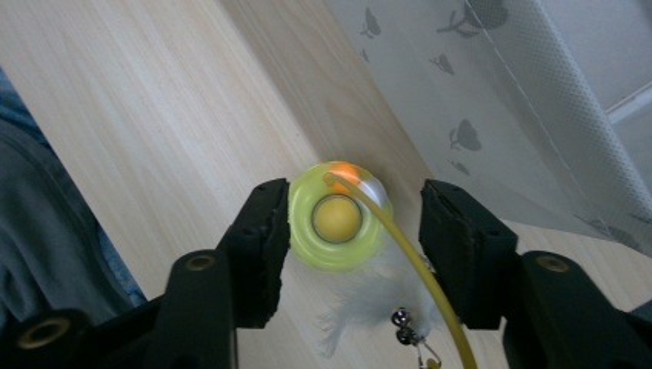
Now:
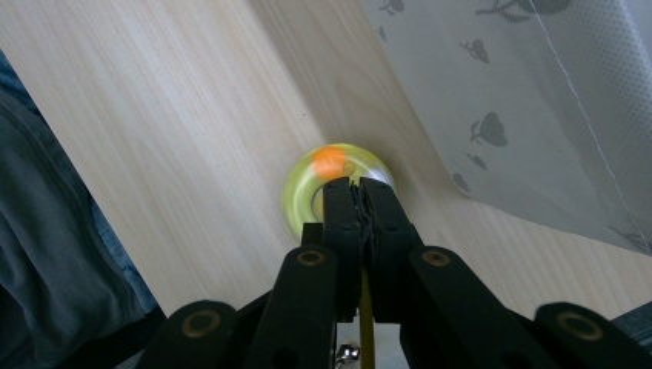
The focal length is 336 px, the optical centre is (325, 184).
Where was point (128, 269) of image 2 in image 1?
[134, 294]
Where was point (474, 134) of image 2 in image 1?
[453, 141]
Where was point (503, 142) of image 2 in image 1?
[478, 146]
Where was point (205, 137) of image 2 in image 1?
[205, 161]
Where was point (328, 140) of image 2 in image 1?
[321, 158]
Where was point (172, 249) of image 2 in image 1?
hidden
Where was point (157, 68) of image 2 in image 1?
[159, 99]
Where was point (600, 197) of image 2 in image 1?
[562, 188]
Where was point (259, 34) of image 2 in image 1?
[252, 63]
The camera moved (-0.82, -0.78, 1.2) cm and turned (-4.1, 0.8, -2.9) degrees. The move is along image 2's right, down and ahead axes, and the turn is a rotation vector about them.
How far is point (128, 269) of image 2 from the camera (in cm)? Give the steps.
Same point in image 1: (134, 294)
Lens distortion: small
With the camera's turn undone = (134, 294) rotated by (4.1, -0.8, 2.9) degrees = (127, 259)
Shift in y = 259 − 269 = -10 px
Pixels from centre = 259 − 184 = 75 px
Depth = (focal length × move down − pixels from centre × move ahead) ÷ shift = (336 × (-0.78) − 75 × 1.2) ÷ (-10) = (-262.08 − 90) ÷ (-10) = -352.08 ÷ (-10) = 35.2 cm
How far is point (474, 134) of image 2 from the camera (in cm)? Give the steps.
Same point in image 1: (453, 141)
Lens distortion: small
With the camera's turn undone = (453, 141) rotated by (4.1, -0.8, 2.9) degrees = (452, 123)
Shift in x = 452 − 474 = -22 px
Pixels from centre = 452 − 325 = 127 px
Depth = (focal length × move right − pixels from centre × move ahead) ÷ shift = (336 × (-0.82) − 127 × 1.2) ÷ (-22) = (-275.52 − 152.4) ÷ (-22) = -427.92 ÷ (-22) = 19.5 cm
